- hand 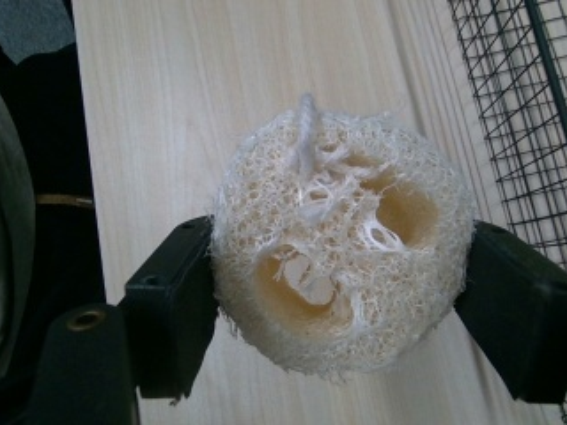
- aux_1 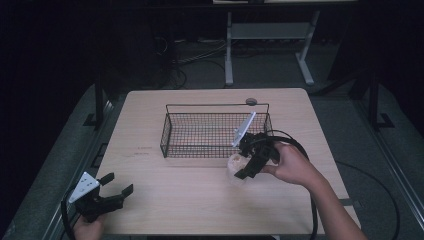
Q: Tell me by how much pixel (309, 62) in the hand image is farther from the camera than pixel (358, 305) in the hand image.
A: 6.7 in
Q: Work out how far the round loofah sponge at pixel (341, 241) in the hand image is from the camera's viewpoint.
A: 2.9 in
